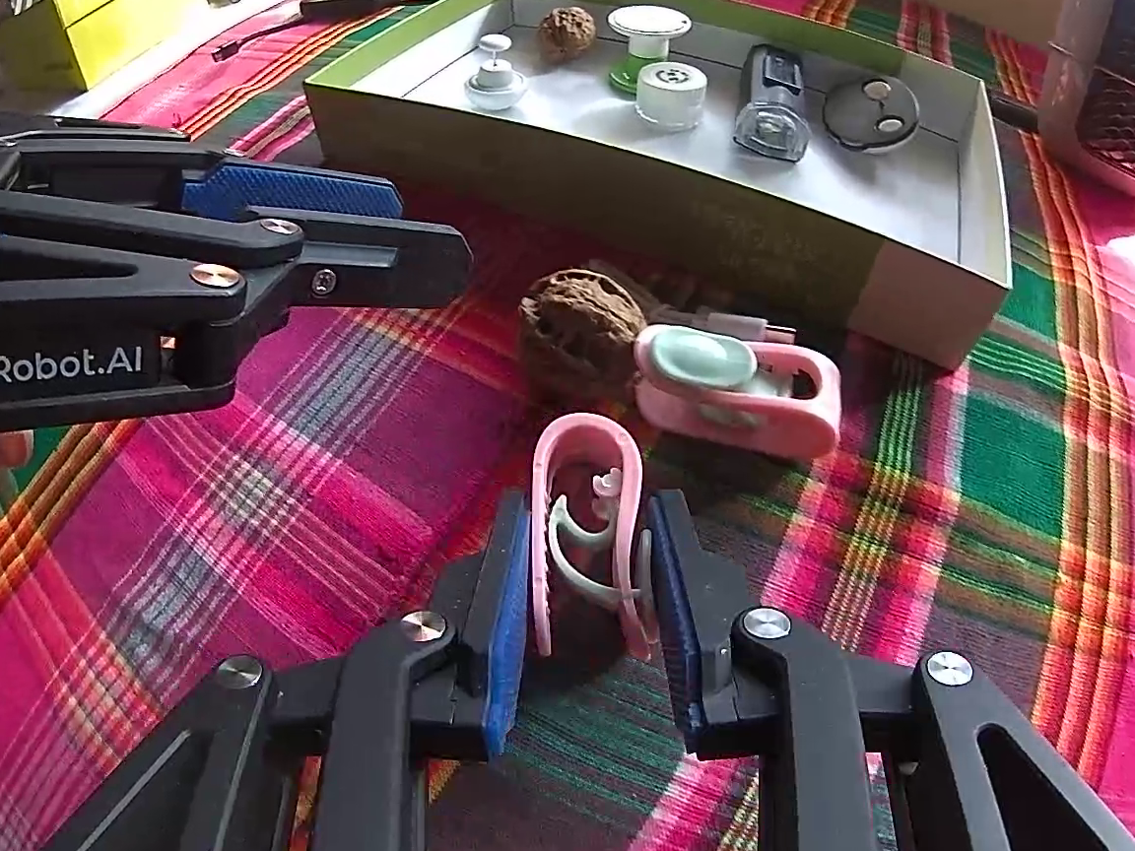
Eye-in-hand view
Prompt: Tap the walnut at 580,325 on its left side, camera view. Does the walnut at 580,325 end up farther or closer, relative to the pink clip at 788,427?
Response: closer

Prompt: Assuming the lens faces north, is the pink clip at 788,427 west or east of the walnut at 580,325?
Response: east

